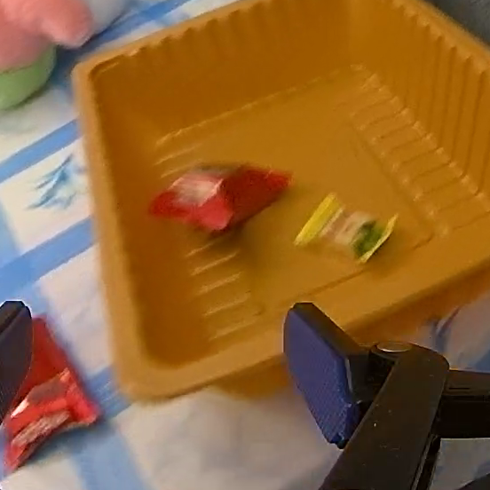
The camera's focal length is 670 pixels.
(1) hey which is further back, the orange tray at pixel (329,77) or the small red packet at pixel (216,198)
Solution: the orange tray
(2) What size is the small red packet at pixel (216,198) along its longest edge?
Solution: ~0.066 metres
